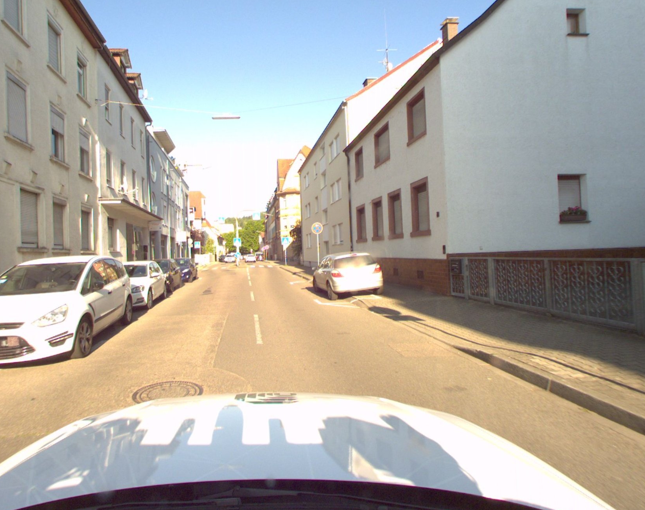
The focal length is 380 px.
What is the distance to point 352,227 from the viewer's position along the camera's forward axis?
21.3 m

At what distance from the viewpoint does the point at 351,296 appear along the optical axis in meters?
12.4

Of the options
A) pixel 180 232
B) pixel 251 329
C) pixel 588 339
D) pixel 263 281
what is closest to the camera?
pixel 588 339

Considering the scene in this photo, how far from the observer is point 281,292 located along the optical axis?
584 inches

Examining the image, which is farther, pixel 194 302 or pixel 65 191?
pixel 65 191

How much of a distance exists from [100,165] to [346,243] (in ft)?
45.6

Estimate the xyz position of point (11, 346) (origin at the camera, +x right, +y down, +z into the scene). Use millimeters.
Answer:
(-4112, 1202, 4450)

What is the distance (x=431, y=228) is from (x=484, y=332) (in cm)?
577

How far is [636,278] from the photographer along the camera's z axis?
21.2ft

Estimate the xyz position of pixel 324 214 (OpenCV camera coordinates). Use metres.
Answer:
(-0.07, -3.07, 29.59)

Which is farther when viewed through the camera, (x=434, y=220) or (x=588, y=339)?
(x=434, y=220)

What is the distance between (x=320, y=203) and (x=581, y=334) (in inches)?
934

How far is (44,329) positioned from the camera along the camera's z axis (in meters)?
4.78

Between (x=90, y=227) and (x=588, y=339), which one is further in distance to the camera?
(x=90, y=227)

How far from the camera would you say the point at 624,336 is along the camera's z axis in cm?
654

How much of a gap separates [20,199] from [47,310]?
771cm

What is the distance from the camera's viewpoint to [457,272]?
11.3m

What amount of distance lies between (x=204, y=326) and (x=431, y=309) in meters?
5.66

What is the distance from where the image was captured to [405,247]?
14.7m

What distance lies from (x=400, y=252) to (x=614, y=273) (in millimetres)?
8492

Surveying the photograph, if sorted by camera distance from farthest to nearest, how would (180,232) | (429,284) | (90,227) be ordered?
(180,232)
(90,227)
(429,284)

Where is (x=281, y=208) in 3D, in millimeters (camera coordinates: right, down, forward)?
(-6814, -7260, 59622)

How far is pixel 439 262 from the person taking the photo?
12.1 metres
